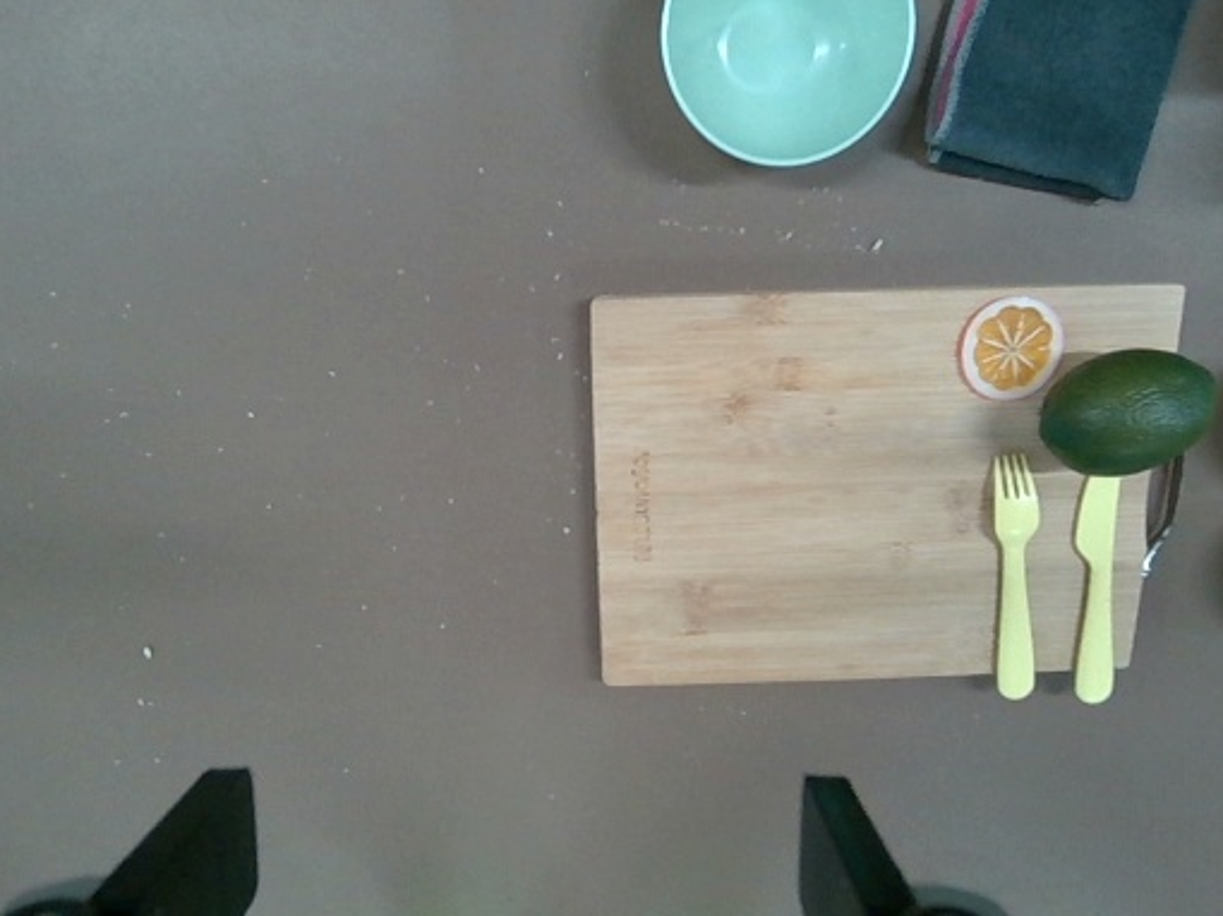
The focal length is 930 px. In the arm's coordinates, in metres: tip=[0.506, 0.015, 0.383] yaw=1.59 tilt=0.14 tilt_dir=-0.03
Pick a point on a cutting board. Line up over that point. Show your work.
Cutting board: pixel (797, 444)
Going straight down, the gripper lands at: (576, 392)
Error right in the picture ≈ 0.125 m
Error up in the picture ≈ -0.028 m
Picture right, in the arm's axes = (cos(yaw), sin(yaw)) = (cos(1.59), sin(1.59)) = (-0.019, 1.000)
Picture up, in the arm's axes = (-sin(yaw), cos(yaw)) = (-1.000, -0.019)
Move = error right * picture right + error up * picture up = 0.125 * (-0.019, 1.000) + (-0.028) * (-1.000, -0.019) = (0.026, 0.126) m
New position = tip + move = (0.506, 0.015) + (0.026, 0.126) = (0.532, 0.141) m
Distance to move = sqrt(0.026^2 + 0.126^2) = 0.129 m
Lined up before moving (within 0.02 m)? 0.129 >= 0.02, so no
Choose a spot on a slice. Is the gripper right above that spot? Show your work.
Slice: pixel (1010, 341)
Going straight down, the gripper lands at: (576, 392)
Error right in the picture ≈ 0.241 m
Error up in the picture ≈ 0.030 m
Picture right, in the arm's axes = (cos(yaw), sin(yaw)) = (cos(1.59), sin(1.59)) = (-0.019, 1.000)
Picture up, in the arm's axes = (-sin(yaw), cos(yaw)) = (-1.000, -0.019)
Move = error right * picture right + error up * picture up = 0.241 * (-0.019, 1.000) + 0.030 * (-1.000, -0.019) = (-0.035, 0.240) m
New position = tip + move = (0.506, 0.015) + (-0.035, 0.240) = (0.471, 0.255) m
Distance to move = sqrt((-0.035)^2 + 0.240^2) = 0.243 m
Lined up (within 0.02 m)? 0.243 >= 0.02, so no
